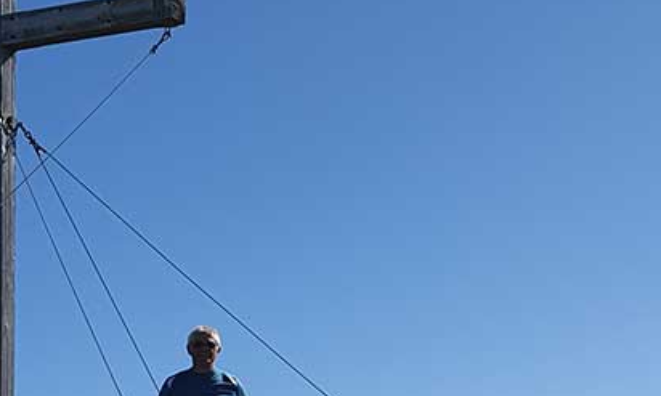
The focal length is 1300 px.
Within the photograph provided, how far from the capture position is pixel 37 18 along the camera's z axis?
13.1 meters

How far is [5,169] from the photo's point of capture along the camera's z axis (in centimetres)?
1297

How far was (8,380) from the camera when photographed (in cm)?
1255

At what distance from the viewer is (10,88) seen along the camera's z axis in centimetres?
1330

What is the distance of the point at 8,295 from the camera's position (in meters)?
12.7

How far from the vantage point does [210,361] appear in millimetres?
11170

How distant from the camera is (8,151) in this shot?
13.0 m
